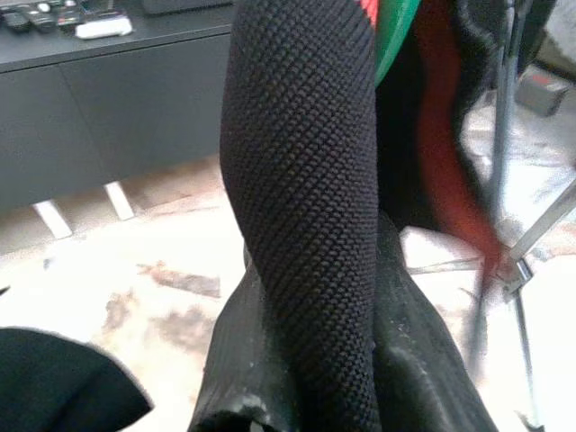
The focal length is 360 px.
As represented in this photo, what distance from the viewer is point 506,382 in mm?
757

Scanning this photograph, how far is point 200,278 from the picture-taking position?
951 millimetres

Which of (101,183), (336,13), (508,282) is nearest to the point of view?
(336,13)

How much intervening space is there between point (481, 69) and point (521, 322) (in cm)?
73.1

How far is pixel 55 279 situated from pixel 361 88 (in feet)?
3.66

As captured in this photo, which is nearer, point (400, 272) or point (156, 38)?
point (400, 272)

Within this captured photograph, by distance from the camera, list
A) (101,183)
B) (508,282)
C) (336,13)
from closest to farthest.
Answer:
(336,13) < (508,282) < (101,183)

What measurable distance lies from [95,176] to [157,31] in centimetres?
38.3

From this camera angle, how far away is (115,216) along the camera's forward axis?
1095 mm

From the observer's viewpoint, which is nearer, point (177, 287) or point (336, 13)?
point (336, 13)

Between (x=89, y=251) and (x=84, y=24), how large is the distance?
58.0 cm

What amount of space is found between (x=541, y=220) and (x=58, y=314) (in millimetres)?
1048

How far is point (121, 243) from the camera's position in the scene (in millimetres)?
1029

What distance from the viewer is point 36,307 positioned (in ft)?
2.93

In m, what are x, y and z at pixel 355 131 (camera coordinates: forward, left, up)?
(0.055, -0.010, 0.013)

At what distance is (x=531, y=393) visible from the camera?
2.224ft

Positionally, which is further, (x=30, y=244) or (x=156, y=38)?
(x=30, y=244)

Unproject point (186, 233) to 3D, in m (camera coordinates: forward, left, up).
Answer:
(1.050, 0.300, -0.049)

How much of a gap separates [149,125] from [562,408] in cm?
108.4

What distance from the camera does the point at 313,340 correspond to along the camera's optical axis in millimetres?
54

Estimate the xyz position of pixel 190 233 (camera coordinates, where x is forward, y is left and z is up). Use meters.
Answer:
(1.050, 0.289, -0.049)

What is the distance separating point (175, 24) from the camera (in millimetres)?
826

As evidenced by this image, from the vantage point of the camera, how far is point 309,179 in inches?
2.11
